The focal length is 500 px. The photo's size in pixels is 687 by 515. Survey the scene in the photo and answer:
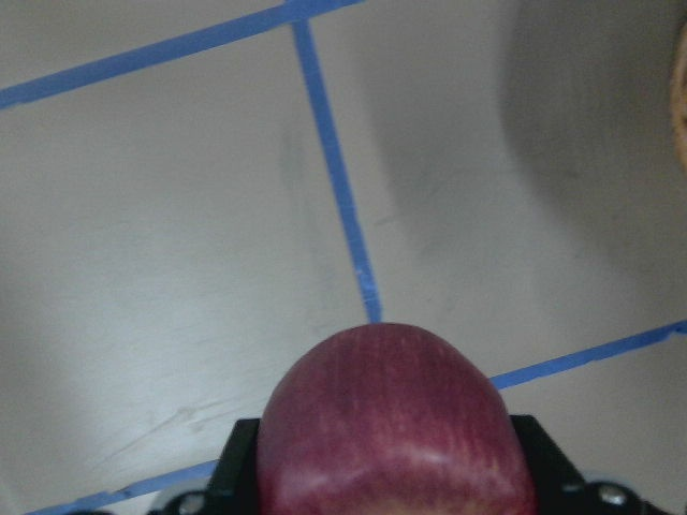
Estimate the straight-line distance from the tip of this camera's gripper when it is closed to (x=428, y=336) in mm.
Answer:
38

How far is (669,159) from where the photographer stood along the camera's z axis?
291 mm

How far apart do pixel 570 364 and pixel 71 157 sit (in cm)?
32.1

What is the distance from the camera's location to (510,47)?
0.273 meters

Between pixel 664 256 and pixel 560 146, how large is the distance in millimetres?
100

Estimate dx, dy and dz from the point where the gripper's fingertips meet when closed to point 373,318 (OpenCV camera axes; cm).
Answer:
(0.5, -2.1, 14.1)

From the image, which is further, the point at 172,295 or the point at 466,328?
the point at 466,328

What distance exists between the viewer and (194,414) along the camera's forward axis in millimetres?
305

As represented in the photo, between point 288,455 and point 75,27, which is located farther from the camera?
point 75,27

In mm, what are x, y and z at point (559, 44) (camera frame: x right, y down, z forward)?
(118, -118, 275)

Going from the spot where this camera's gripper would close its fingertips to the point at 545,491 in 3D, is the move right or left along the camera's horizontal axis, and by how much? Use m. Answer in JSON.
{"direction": "right", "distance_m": 0.036}

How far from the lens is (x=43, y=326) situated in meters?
0.284

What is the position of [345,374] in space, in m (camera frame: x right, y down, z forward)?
(0.000, 0.031, 0.131)

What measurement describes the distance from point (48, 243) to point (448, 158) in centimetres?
22.7

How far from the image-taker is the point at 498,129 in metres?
0.283

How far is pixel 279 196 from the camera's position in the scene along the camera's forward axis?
0.280 metres

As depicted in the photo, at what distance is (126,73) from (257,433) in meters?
0.206

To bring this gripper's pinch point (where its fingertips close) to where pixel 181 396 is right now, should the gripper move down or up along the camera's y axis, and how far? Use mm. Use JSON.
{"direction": "down", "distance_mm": 26}

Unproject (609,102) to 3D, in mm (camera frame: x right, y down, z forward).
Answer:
(150, -88, 284)

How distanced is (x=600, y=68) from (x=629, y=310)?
15.0cm

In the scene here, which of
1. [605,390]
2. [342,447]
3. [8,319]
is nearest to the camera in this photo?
[342,447]

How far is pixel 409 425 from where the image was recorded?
117 mm

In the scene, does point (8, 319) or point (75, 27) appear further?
point (8, 319)

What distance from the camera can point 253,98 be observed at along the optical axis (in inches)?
10.51

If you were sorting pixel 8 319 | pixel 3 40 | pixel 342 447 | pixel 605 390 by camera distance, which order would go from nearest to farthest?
pixel 342 447 < pixel 3 40 < pixel 8 319 < pixel 605 390

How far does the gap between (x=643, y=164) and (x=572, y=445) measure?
0.188m

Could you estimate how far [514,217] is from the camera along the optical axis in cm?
29.5
